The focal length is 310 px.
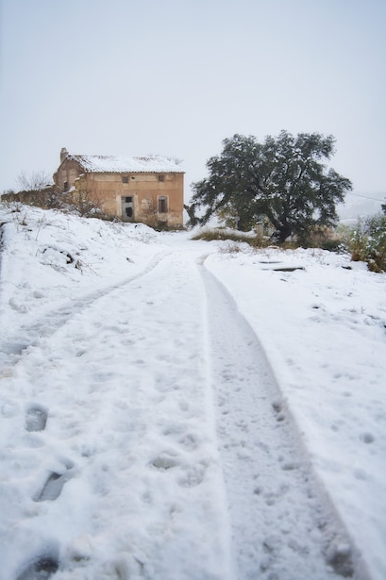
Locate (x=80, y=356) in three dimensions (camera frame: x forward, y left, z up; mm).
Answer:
(3152, 1155, -677)

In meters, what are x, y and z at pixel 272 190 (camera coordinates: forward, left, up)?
(18.77, -4.87, 6.16)

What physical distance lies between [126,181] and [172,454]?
2690 centimetres

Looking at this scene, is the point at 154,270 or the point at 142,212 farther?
the point at 142,212

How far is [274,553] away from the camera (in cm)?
140

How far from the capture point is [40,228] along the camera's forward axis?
6.86m

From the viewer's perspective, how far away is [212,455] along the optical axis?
6.12 feet

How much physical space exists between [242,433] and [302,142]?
2083 cm

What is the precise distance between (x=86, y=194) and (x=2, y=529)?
2058cm

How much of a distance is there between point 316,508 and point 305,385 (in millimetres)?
1096

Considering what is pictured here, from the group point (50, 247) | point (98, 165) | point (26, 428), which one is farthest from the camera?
point (98, 165)

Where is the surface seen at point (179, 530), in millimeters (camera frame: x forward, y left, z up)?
(1457, 63, -1147)

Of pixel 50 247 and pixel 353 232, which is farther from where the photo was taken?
pixel 353 232

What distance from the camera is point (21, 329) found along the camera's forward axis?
3.57m

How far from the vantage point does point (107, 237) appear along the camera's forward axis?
9.76 m

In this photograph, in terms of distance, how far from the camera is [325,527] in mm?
1491

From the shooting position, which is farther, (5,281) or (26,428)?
(5,281)

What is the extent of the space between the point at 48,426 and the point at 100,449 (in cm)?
45

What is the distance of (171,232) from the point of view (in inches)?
1009

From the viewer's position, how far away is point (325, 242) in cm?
1787

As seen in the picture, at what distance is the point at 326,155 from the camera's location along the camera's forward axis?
19.1 meters

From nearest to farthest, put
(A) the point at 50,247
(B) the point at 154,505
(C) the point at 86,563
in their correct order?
(C) the point at 86,563 < (B) the point at 154,505 < (A) the point at 50,247

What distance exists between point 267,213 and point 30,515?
18.9m
